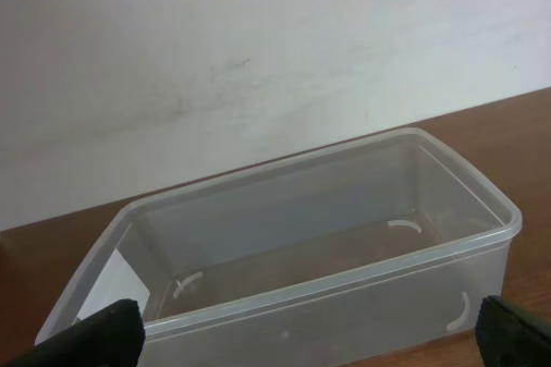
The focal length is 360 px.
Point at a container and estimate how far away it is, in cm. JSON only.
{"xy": [317, 260], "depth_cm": 37.5}
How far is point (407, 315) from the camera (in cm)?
24.2
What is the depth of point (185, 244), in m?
0.389
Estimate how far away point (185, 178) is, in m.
0.636
